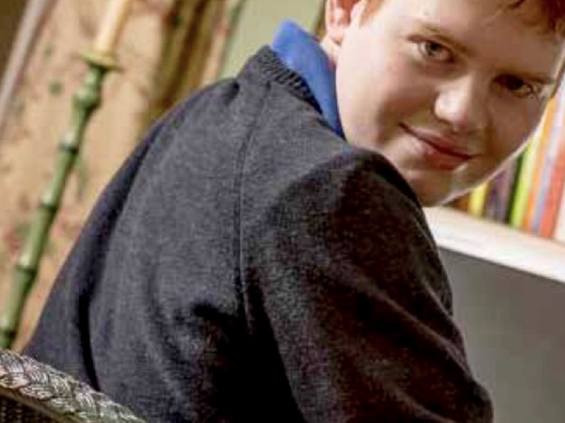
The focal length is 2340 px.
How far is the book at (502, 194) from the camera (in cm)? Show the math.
Endpoints: (516, 158), (502, 222)
Actual size ≈ 6.5 cm
Size in pixels = sqrt((516 - 502)^2 + (222 - 158)^2) = 66 px
Distance = focal length * actual size / size in pixels = 2340 * 6.5 / 66 = 230.5 cm
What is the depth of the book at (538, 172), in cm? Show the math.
Endpoints: (553, 98), (525, 229)
Actual size ≈ 13.2 cm
Size in pixels = sqrt((553 - 525)^2 + (229 - 98)^2) = 134 px
Distance = focal length * actual size / size in pixels = 2340 * 13.2 / 134 = 230.5 cm
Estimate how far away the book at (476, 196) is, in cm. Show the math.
Endpoints: (486, 181), (477, 216)
Actual size ≈ 3.6 cm
Size in pixels = sqrt((486 - 477)^2 + (216 - 181)^2) = 36 px
Distance = focal length * actual size / size in pixels = 2340 * 3.6 / 36 = 234.0 cm
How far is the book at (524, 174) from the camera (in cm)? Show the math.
Endpoints: (537, 132), (518, 228)
Actual size ≈ 9.6 cm
Size in pixels = sqrt((537 - 518)^2 + (228 - 132)^2) = 98 px
Distance = focal length * actual size / size in pixels = 2340 * 9.6 / 98 = 229.2 cm
